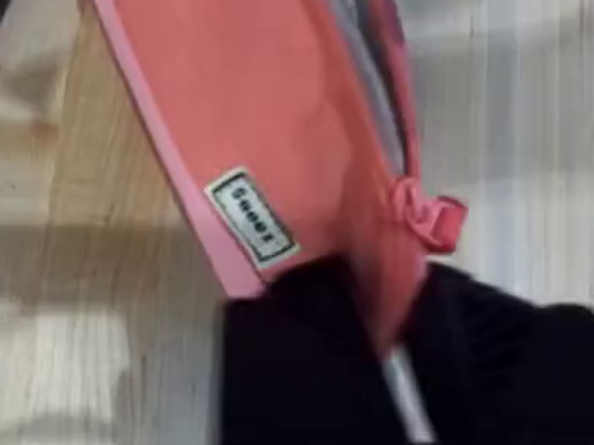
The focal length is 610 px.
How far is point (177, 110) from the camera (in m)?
0.203
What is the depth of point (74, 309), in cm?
23.6
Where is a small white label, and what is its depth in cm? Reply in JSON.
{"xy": [259, 230], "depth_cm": 19.9}
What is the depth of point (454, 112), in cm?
28.4
